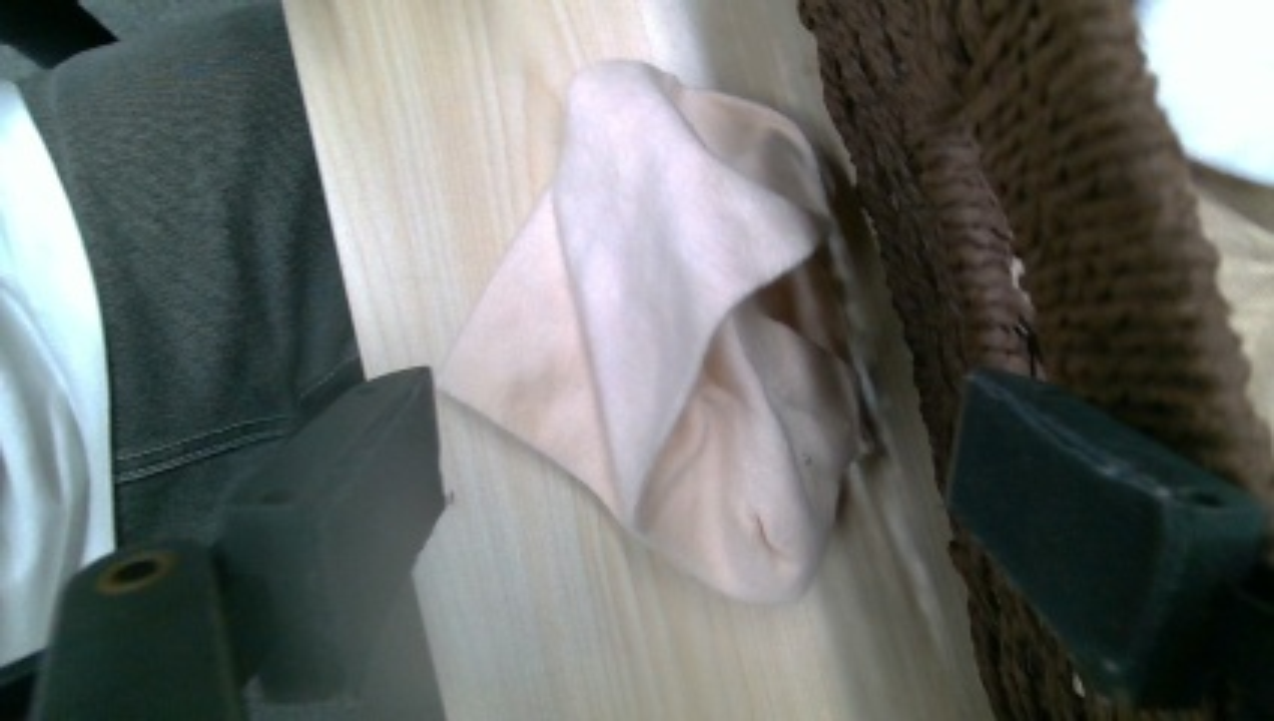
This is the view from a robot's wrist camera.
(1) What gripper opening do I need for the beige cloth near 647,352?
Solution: 10.0cm.
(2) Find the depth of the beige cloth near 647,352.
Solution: 14.6cm.
